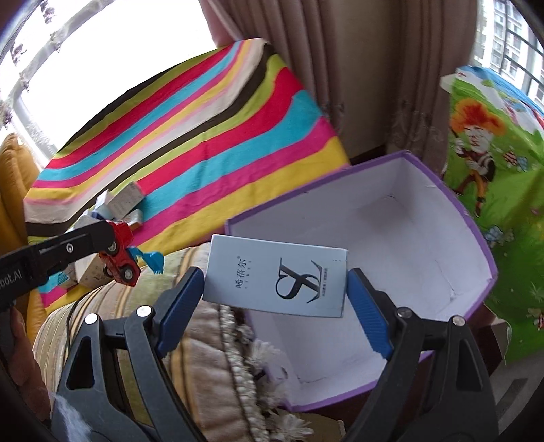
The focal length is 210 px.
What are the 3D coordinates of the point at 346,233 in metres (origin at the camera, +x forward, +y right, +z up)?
(0.338, 0.119, -0.035)

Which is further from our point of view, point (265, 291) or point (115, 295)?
point (115, 295)

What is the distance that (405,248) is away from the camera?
29.9 cm

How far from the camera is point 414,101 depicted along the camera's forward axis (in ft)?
1.974

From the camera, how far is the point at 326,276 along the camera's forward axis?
111 millimetres

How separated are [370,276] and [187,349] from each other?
0.271m

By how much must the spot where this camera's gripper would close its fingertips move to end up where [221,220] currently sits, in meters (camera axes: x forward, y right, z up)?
(0.146, -0.073, 0.025)

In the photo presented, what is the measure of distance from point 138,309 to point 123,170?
1.678ft

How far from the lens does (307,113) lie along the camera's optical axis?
1.060 feet

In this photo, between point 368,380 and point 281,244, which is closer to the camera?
point 281,244

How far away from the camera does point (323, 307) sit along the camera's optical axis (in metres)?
0.105

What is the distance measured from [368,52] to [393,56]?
142 mm

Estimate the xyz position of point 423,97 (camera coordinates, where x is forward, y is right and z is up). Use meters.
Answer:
(0.546, 0.550, 0.429)

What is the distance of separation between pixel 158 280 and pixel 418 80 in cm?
91.3

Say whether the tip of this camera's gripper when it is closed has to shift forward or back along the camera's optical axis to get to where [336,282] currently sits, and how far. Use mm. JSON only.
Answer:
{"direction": "back", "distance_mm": 20}

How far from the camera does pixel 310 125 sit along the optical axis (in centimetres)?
32.5

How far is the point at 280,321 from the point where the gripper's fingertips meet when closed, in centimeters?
19.1

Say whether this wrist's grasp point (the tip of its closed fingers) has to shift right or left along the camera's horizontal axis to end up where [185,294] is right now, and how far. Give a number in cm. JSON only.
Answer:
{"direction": "left", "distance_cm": 4.3}

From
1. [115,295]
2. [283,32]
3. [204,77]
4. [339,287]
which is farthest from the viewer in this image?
[204,77]

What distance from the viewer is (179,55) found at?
0.500m

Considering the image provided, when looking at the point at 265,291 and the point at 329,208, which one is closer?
the point at 265,291

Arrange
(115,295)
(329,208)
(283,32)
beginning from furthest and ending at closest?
(283,32) > (329,208) > (115,295)

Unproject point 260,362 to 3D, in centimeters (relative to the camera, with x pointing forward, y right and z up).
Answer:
(14.7, -1.2, -12.9)

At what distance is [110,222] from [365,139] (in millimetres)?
1016

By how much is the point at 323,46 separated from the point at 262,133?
15.78 inches

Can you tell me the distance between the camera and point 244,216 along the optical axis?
267 millimetres

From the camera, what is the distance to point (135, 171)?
404 millimetres
